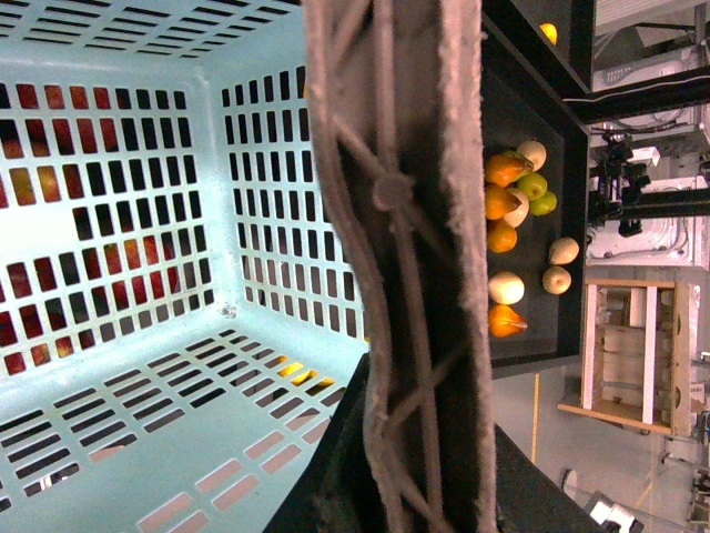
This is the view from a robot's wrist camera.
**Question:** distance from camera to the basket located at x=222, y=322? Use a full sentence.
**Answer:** In this image, the depth of the basket located at x=222, y=322 is roughly 35 cm.

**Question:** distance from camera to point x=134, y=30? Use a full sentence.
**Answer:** In this image, the depth of point x=134, y=30 is roughly 24 cm.

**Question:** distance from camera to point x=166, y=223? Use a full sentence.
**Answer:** In this image, the depth of point x=166, y=223 is roughly 31 cm.

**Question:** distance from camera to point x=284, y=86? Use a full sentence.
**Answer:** In this image, the depth of point x=284, y=86 is roughly 27 cm.

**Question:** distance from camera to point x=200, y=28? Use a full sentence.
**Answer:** In this image, the depth of point x=200, y=28 is roughly 24 cm.

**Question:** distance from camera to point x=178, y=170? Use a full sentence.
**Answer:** In this image, the depth of point x=178, y=170 is roughly 31 cm.

